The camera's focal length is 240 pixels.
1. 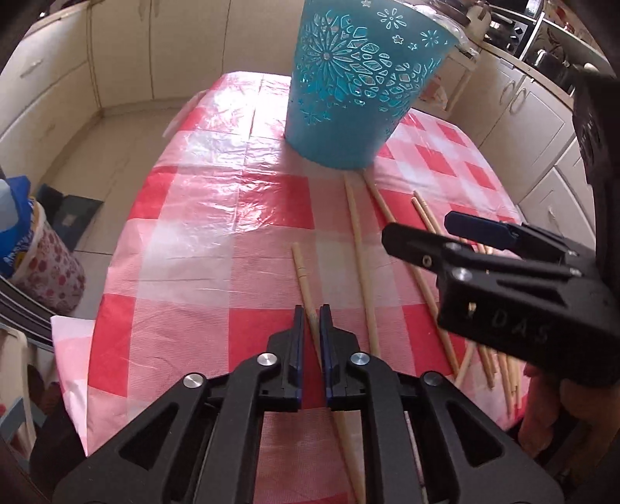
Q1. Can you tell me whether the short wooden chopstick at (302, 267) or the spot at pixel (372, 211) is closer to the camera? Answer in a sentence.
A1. That would be the short wooden chopstick at (302, 267).

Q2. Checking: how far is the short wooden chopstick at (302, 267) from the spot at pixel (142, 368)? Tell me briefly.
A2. Best guess: 11.2 cm.

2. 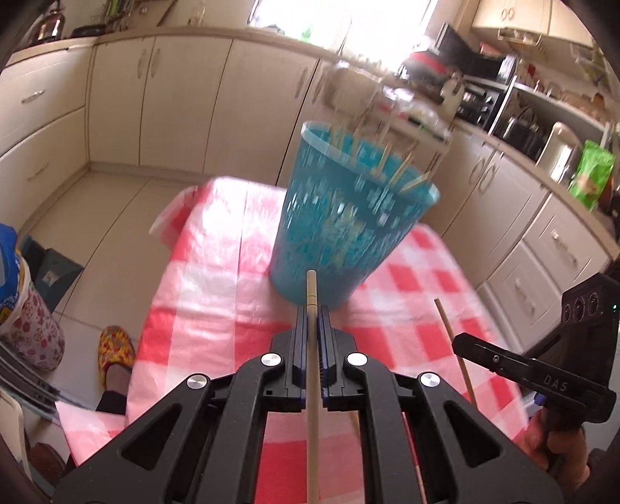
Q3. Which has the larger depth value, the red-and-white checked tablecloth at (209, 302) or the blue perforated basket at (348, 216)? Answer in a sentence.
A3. The red-and-white checked tablecloth is further away.

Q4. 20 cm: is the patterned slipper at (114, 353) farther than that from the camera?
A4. Yes.

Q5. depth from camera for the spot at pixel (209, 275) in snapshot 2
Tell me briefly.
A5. Somewhere near 23.1 cm.

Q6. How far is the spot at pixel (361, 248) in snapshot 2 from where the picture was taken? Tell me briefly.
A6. Depth: 18.2 cm.

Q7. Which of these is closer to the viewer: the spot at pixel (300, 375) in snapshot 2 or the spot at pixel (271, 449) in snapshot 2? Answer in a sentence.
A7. The nearer one is the spot at pixel (300, 375) in snapshot 2.

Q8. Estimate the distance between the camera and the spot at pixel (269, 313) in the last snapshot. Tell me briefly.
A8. Depth: 22.6 cm.

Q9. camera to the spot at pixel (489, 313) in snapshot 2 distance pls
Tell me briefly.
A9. Roughly 67.7 cm from the viewpoint.

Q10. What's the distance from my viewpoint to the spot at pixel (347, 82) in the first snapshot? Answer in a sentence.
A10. That's 13.5 cm.

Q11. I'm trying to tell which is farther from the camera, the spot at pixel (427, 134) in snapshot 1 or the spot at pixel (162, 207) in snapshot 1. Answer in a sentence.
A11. The spot at pixel (427, 134) in snapshot 1 is the farther one.

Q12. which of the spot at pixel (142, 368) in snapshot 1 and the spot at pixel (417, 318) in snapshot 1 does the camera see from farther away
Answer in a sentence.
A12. I'd go with the spot at pixel (417, 318) in snapshot 1.

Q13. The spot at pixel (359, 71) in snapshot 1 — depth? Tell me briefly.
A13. 12.5 cm, roughly.

